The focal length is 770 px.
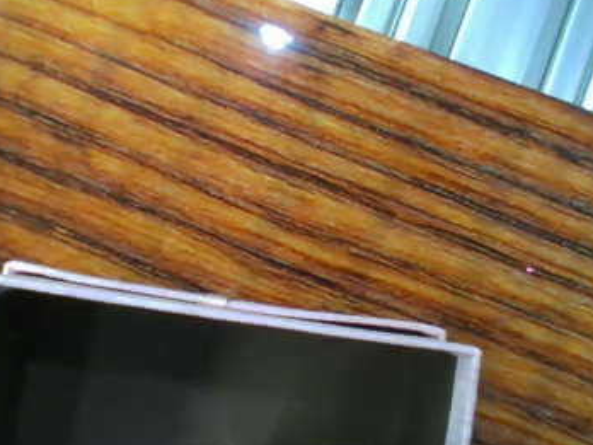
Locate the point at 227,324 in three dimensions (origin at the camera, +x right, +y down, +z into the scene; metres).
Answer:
(-0.026, 0.038, 0.284)

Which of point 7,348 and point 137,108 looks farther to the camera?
point 137,108

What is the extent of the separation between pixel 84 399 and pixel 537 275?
0.18m

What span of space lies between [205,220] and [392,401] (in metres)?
0.10

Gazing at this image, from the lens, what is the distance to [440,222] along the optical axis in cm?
30.0

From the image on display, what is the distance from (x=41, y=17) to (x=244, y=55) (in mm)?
79

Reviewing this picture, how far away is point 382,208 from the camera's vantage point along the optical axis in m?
0.30

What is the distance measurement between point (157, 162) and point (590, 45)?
17.8 centimetres

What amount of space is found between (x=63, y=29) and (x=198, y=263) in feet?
0.34

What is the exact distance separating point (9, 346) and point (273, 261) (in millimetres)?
101

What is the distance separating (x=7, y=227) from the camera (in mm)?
289

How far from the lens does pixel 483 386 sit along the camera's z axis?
295mm

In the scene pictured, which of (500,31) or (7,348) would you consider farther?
(500,31)

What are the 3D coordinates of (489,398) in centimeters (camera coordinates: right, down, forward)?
(7.4, 6.7, 29.4)

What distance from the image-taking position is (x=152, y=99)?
29.7 cm

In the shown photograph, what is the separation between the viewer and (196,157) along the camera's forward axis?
0.971 ft

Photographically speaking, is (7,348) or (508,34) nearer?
(7,348)

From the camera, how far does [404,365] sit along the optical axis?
286 mm

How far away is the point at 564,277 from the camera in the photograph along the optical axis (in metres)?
0.30

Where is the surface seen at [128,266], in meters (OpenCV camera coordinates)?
(-0.064, 0.017, 0.290)

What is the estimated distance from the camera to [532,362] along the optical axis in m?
0.30
